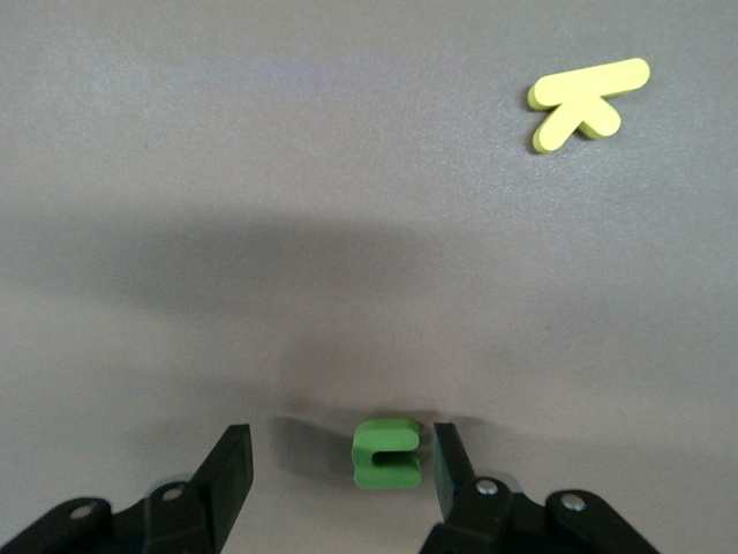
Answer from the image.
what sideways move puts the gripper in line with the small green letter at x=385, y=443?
Approximately 16 millimeters to the right.

